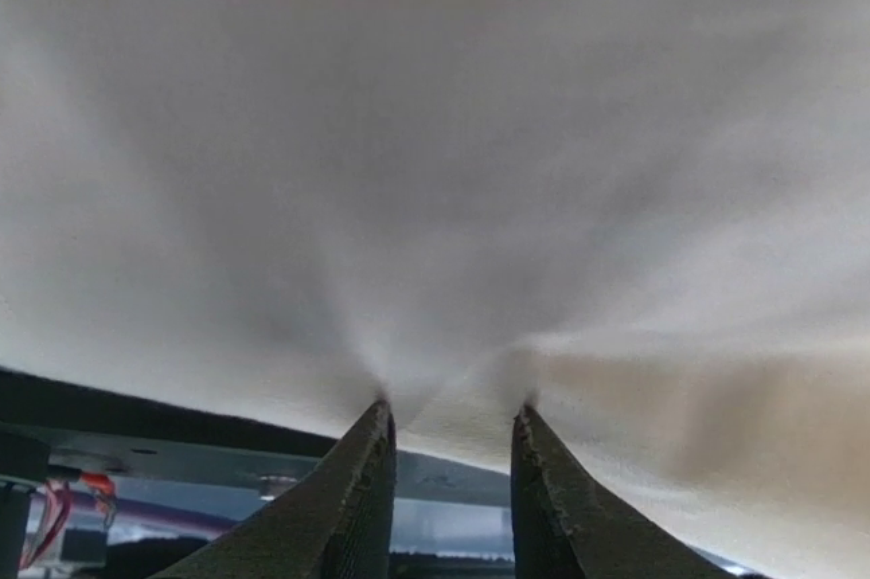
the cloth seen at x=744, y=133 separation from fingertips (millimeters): 76
